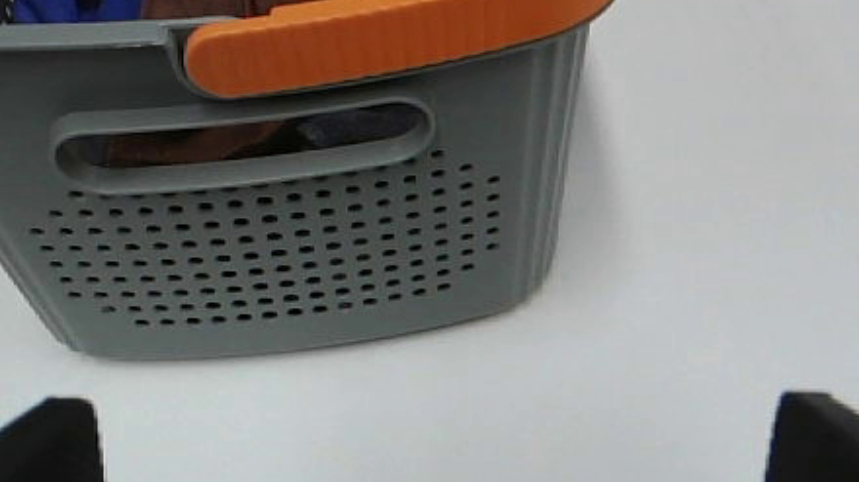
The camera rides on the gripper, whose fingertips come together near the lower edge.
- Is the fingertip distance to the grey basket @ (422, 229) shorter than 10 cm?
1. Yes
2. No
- 2
